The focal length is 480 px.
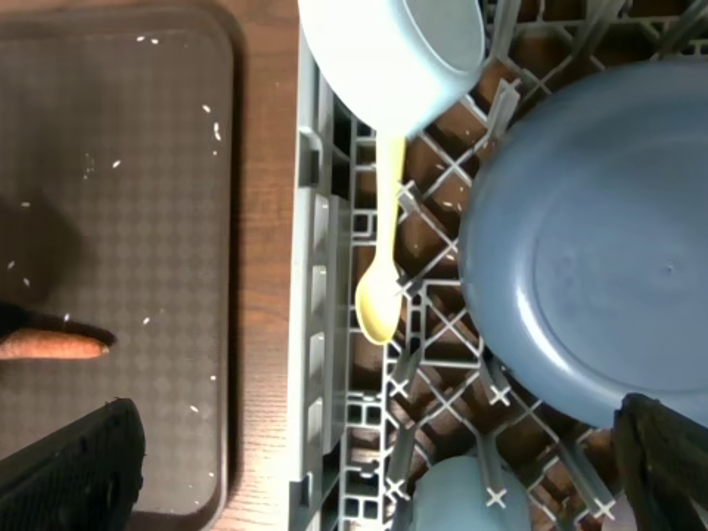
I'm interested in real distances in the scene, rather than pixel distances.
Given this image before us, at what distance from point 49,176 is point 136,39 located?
133mm

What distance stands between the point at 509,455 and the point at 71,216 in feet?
1.267

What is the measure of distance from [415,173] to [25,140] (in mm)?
325

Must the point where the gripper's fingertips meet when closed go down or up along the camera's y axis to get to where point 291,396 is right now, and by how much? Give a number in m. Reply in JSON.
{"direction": "down", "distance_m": 0.036}

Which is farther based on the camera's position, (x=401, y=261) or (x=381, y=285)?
(x=401, y=261)

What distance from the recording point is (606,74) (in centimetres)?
22.8

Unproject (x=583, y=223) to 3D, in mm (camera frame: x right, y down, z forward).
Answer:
(107, -20, 219)

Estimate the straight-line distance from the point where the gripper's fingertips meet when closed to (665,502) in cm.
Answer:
5.1

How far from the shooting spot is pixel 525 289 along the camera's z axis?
9.20 inches

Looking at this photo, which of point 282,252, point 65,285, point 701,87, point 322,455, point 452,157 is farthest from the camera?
point 65,285

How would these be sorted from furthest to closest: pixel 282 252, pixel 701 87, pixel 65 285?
1. pixel 65 285
2. pixel 282 252
3. pixel 701 87

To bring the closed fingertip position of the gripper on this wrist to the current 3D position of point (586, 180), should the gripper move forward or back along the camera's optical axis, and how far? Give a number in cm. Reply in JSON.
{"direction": "forward", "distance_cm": 12.0}

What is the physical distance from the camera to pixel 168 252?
1.244 ft

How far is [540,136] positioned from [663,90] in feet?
0.178

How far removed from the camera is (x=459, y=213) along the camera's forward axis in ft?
1.094

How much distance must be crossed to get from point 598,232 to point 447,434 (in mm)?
187

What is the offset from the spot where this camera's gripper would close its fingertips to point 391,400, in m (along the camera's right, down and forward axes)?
(0.024, 0.062, 0.246)

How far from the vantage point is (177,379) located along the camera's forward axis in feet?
1.242

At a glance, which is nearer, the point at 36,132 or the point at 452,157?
the point at 452,157

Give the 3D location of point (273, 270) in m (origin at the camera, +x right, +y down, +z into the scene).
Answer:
(-0.060, 0.004, 0.365)

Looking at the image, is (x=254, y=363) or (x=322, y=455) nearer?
(x=322, y=455)

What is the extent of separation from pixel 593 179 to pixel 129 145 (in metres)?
0.340

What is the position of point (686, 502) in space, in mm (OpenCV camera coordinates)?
(49, 35, 68)

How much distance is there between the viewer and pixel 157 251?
381 millimetres

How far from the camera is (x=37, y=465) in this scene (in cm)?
7.2

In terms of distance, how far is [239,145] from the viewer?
0.369m

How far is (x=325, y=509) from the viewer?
334 mm
